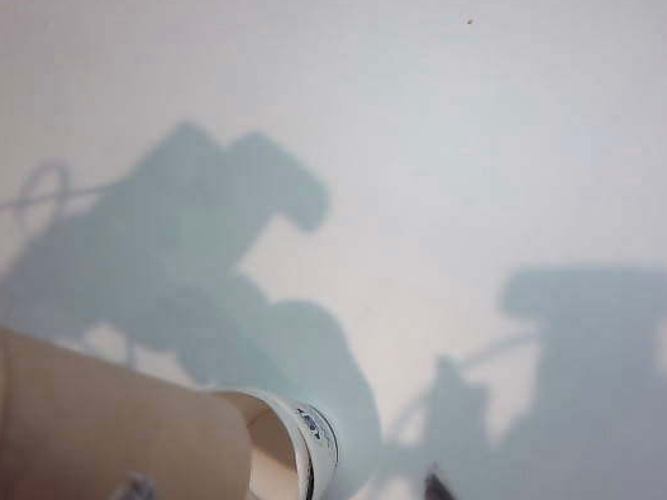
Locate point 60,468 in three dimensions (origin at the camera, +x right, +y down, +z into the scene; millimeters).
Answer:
(-69, 55, 147)

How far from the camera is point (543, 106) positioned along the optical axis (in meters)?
0.343

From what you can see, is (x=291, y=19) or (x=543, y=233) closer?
(x=543, y=233)

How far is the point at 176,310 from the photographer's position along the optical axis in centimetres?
37.4

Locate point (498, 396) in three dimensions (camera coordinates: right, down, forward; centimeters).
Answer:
(9.2, 8.2, 31.9)

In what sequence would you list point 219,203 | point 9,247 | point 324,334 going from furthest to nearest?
point 9,247 → point 219,203 → point 324,334

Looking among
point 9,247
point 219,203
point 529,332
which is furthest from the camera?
point 9,247

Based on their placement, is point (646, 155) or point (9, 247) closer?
point (646, 155)

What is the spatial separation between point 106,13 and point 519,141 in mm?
311

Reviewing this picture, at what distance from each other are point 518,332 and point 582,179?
9.6 centimetres

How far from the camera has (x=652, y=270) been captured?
1.027ft

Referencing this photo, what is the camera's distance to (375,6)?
15.00 inches

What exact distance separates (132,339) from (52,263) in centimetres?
8.3

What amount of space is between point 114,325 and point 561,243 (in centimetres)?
28.4

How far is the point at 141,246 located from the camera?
38.9 centimetres

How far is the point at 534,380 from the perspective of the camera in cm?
31.6

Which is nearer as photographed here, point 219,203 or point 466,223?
point 466,223

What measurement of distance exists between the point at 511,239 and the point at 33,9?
1.295 ft

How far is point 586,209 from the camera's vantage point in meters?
0.327

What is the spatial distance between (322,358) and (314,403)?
1.03 inches

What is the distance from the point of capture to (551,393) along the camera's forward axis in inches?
12.34

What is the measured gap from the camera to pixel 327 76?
1.247 ft

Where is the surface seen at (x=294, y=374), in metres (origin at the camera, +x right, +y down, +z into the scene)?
(-0.024, 0.075, 0.348)
